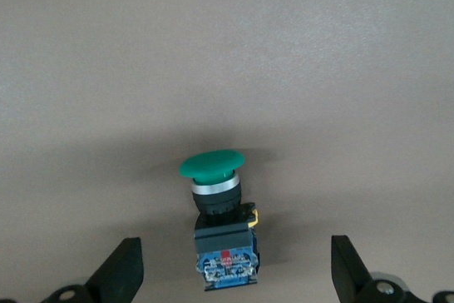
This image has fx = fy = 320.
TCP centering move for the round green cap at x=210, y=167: 1.7 cm to the left, then 3.1 cm up
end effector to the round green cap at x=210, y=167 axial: 3.2 cm
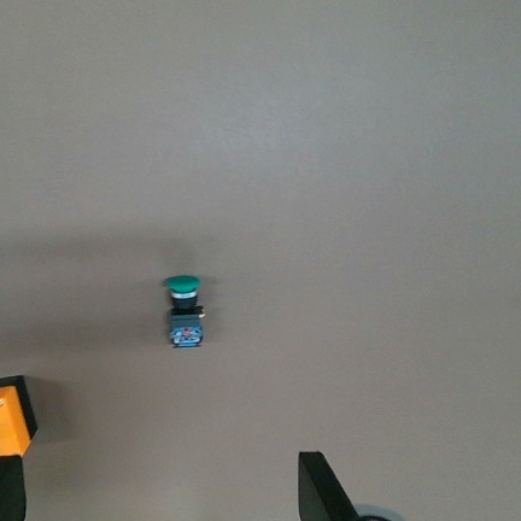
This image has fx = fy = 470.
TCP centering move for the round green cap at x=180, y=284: 0.1 cm to the right, then 2.5 cm up
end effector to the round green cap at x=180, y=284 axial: 37.2 cm
